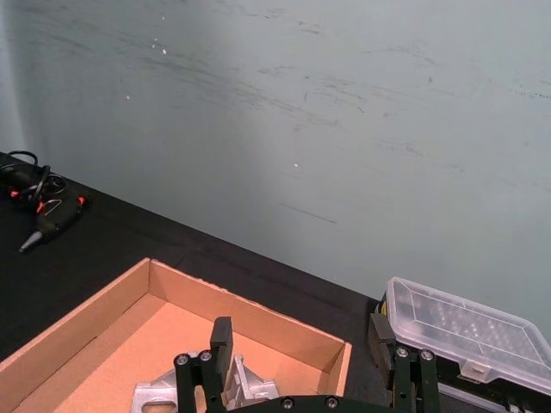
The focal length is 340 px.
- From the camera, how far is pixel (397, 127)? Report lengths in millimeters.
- Approximately 580 millimeters.
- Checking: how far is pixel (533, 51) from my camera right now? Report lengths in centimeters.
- Maybe 48.4 centimeters.
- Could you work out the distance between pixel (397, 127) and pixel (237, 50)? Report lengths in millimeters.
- Roughly 323 millimeters.
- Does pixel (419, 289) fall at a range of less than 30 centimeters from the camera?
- No.
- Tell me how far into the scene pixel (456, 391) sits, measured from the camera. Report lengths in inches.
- 11.9 inches from the camera.
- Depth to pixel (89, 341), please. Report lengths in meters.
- It's roughly 0.268 meters from the lens.
